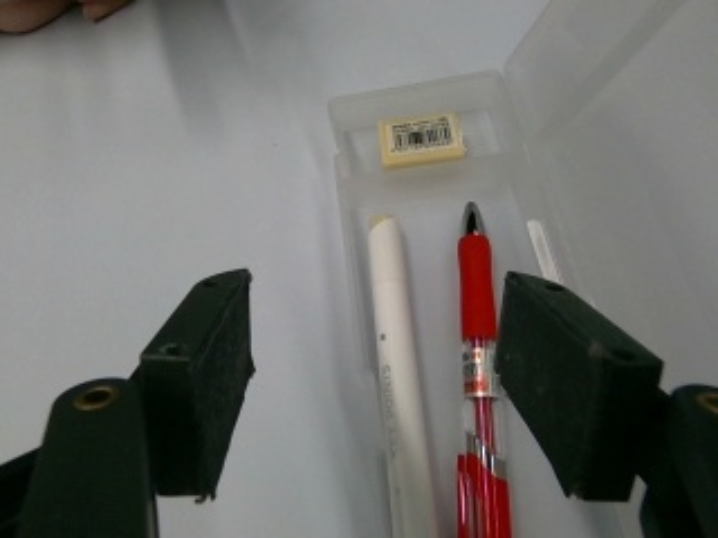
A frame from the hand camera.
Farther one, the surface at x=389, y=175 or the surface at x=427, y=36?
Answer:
The farther one is the surface at x=427, y=36.
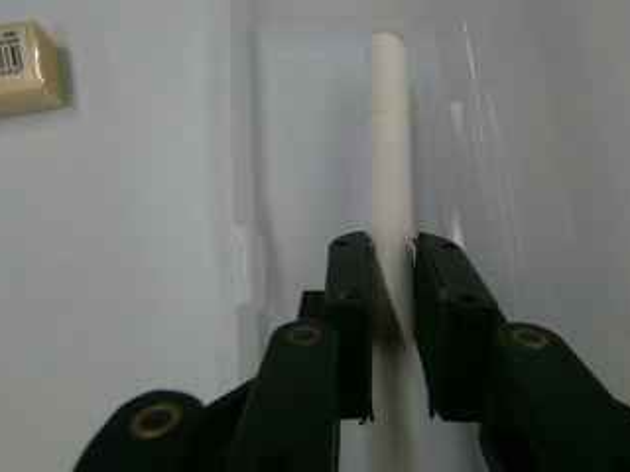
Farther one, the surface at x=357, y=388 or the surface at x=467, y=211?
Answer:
The farther one is the surface at x=467, y=211.
